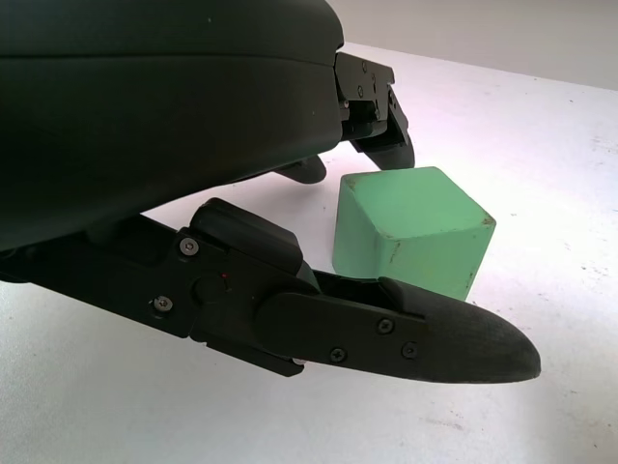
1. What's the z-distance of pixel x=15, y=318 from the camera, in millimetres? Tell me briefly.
From the lens, pixel x=15, y=318 is about 167 millimetres away.
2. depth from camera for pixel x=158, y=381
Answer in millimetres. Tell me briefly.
Pixel x=158, y=381 has a depth from the camera of 145 millimetres.
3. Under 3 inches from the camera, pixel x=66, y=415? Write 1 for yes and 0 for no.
0
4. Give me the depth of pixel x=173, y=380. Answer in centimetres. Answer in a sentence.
From the viewpoint of this photo, pixel x=173, y=380 is 14.5 centimetres away.
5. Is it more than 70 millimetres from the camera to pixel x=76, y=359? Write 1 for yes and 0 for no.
1
